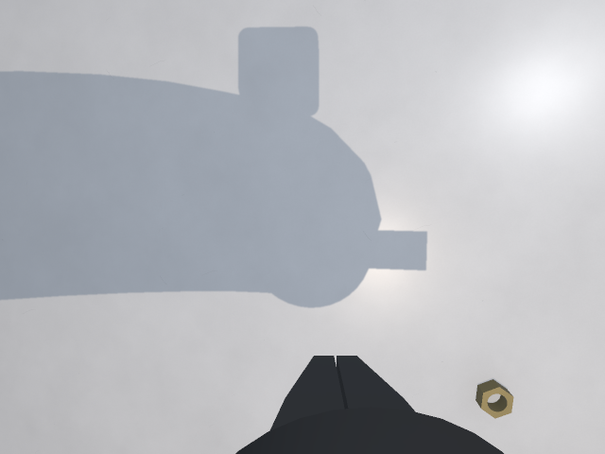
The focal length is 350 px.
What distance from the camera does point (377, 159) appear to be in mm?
237

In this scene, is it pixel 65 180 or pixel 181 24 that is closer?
pixel 181 24

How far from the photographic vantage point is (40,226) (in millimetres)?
272

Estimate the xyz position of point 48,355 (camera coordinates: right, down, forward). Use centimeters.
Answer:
(-20.4, 10.3, 28.1)

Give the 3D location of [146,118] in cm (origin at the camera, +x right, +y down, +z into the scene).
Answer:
(-11.4, -7.9, 25.4)

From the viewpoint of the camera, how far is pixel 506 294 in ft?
0.77

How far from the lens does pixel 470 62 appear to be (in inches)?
8.87

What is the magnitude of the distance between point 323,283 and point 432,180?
0.336 feet

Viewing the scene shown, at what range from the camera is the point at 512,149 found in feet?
0.74

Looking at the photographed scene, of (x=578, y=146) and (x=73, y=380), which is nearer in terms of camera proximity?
(x=578, y=146)

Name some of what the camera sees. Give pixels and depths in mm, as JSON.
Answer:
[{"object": "nut", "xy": [495, 407], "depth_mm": 236}]

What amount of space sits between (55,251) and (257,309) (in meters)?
0.17

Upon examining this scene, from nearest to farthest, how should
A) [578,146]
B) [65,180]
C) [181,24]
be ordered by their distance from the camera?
[578,146] → [181,24] → [65,180]

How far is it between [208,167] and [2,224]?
17.6 centimetres

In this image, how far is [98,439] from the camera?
0.28m

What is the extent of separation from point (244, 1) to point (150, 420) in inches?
12.54

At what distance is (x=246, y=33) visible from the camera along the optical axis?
24.1 centimetres

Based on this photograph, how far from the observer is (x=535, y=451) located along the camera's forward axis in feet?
0.79
